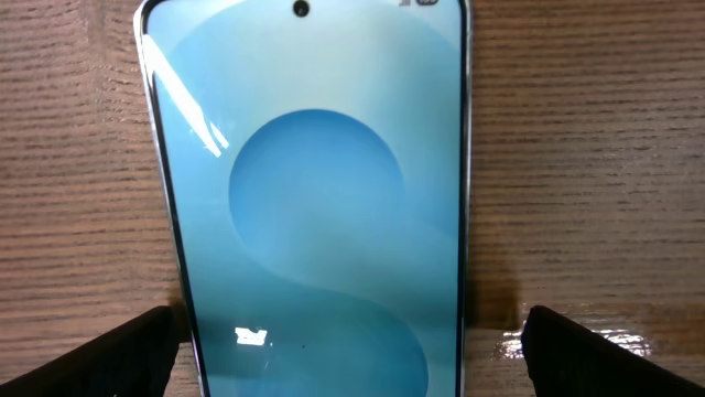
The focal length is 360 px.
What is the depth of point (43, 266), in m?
0.095
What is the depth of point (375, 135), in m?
0.085
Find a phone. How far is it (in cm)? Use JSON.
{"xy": [310, 100], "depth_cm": 8.3}
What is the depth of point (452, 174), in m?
0.088
